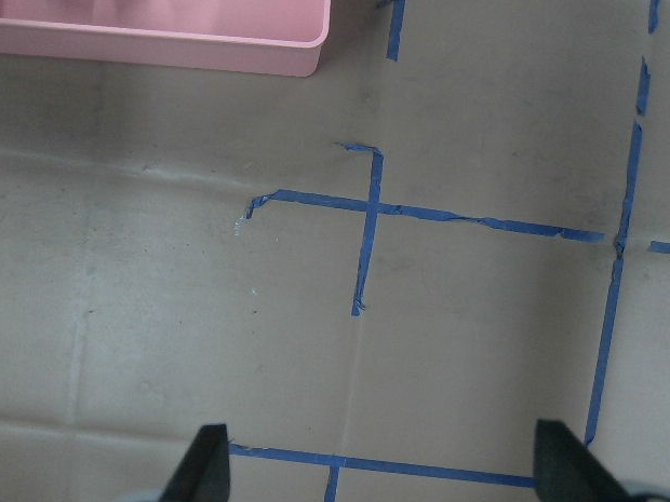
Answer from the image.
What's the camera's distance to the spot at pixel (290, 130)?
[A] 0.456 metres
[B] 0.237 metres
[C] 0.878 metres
[A]

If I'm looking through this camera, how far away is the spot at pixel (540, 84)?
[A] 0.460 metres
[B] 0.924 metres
[A]

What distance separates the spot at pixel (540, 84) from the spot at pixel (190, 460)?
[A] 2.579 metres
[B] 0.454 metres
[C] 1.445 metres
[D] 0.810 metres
[B]

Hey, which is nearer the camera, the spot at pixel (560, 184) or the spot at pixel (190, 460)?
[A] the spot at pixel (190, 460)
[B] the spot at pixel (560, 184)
[A]

